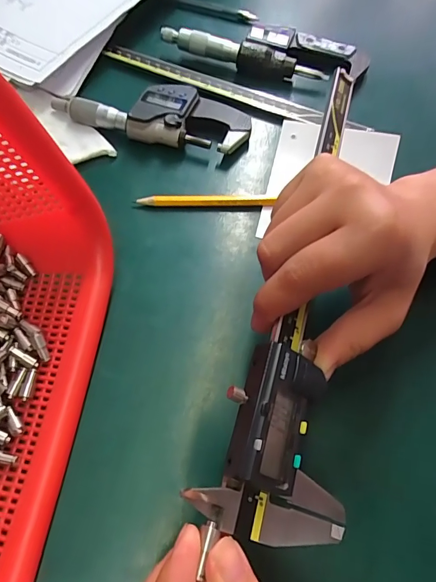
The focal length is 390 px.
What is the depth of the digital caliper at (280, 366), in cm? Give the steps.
Edge pixels: (335, 73), (326, 546)
Actual span ~ 24.7 cm
Span in pixels = sqrt((335 - 326)**2 + (546 - 73)**2) = 473 px
Depth = focal length * actual span / span in pixels = 390 * 24.7 / 473 = 20.4 cm
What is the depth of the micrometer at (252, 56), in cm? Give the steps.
Edge pixels: (178, 49), (369, 60)
Actual span ~ 17.4 cm
Span in pixels = sqrt((369 - 178)**2 + (60 - 49)**2) = 191 px
Depth = focal length * actual span / span in pixels = 390 * 17.4 / 191 = 35.5 cm
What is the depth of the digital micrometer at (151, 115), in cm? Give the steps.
Edge pixels: (53, 99), (251, 127)
Actual span ~ 16.3 cm
Span in pixels = sqrt((251 - 53)**2 + (127 - 99)**2) = 200 px
Depth = focal length * actual span / span in pixels = 390 * 16.3 / 200 = 31.8 cm
